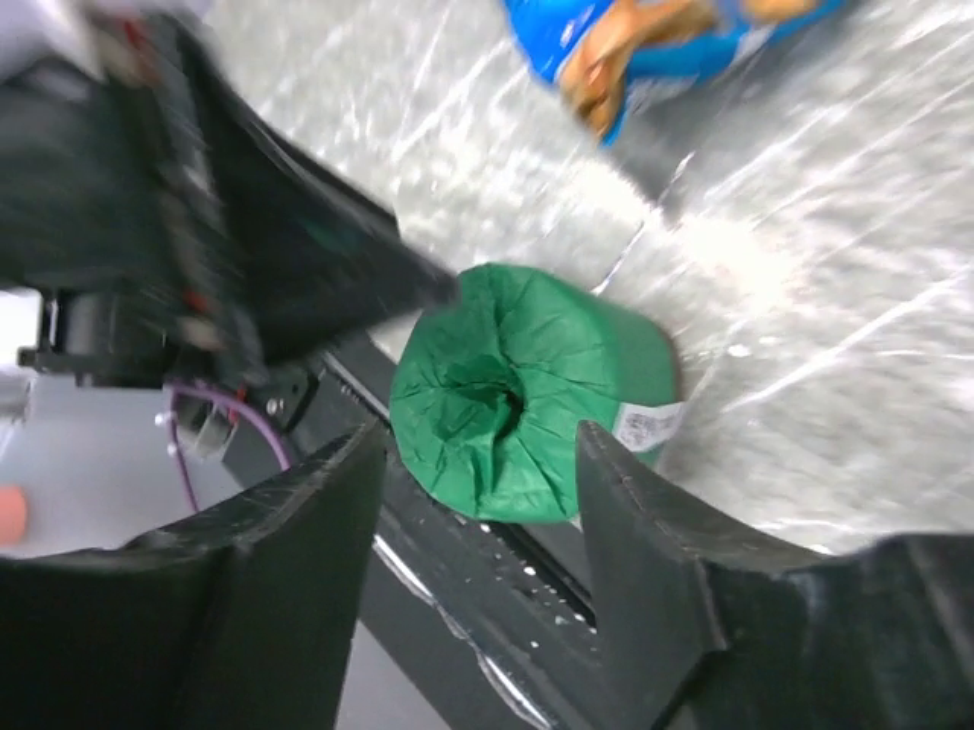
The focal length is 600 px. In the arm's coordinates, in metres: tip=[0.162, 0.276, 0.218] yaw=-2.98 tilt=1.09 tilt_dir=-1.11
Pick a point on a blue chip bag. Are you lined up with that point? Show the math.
Blue chip bag: at (702, 38)
Spot straight below the gripper: (667, 440)
Gap right in the image: about 0.033 m
Gap up in the image: about 0.189 m
Image right, in the arm's axes = (cos(yaw), sin(yaw)) = (cos(-2.98), sin(-2.98)) = (-0.987, -0.161)
Image up, in the arm's axes = (-sin(yaw), cos(yaw)) = (0.161, -0.987)
Move = gap right * image right + gap up * image up = 0.033 * (-0.987, -0.161) + 0.189 * (0.161, -0.987) = (-0.002, -0.192) m
Target = tip + move = (0.162, 0.276) + (-0.002, -0.192) = (0.160, 0.084) m
Distance to move = sqrt((-0.002)^2 + (-0.192)^2) = 0.192 m
Lined up (within 0.02 m)? 0.192 >= 0.02, so no
